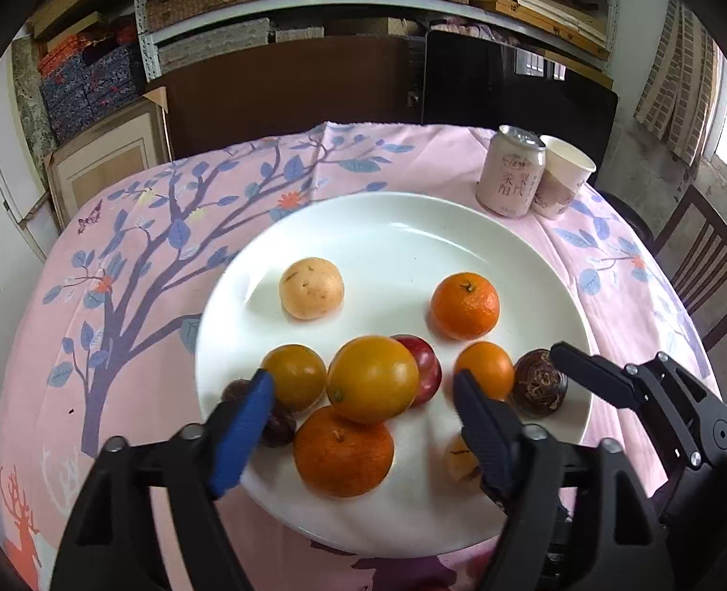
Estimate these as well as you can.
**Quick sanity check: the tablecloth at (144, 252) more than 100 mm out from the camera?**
yes

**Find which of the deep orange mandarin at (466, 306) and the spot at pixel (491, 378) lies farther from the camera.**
the deep orange mandarin at (466, 306)

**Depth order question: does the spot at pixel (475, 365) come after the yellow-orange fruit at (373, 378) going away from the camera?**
yes

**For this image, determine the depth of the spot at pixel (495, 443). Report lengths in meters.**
0.073 m

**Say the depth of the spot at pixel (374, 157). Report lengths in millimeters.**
346 mm

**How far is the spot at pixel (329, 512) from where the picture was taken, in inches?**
4.5 in

